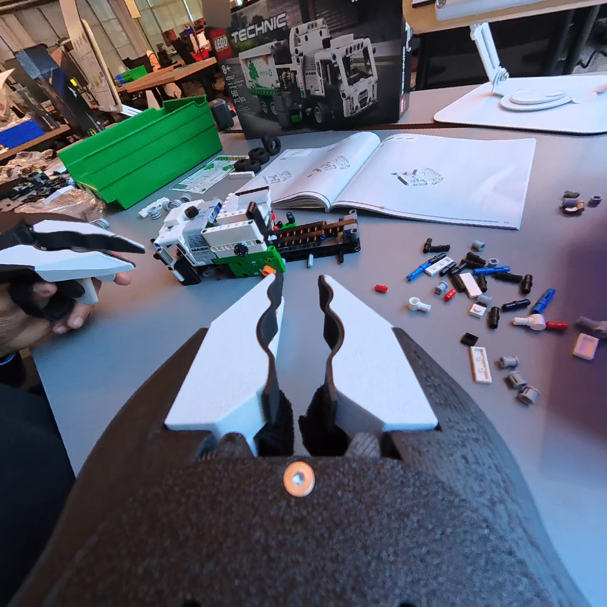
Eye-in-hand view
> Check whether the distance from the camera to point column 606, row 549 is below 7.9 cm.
No
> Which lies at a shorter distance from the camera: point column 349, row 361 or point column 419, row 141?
Point column 349, row 361
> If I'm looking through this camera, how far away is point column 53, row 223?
23.6 cm
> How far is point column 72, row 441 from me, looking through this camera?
20.6 cm
